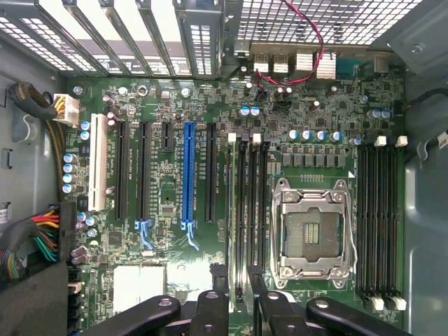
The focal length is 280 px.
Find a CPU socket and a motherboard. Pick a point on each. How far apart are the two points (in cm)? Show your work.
CPU socket: at (311, 230), depth ≈ 25.7 cm
Motherboard: at (192, 176), depth ≈ 25.1 cm
Gap across the image ≈ 12.2 cm
Depth gap = 25.7 - 25.1 = 0.6 cm
Total distance = √(gap across the image² + depth gap²) = √(12.2² + 0.6²) = 12.2 cm
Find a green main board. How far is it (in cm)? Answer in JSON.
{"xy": [213, 101], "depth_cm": 26.0}
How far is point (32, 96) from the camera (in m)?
0.202
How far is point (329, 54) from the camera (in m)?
0.234
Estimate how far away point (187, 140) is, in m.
0.249
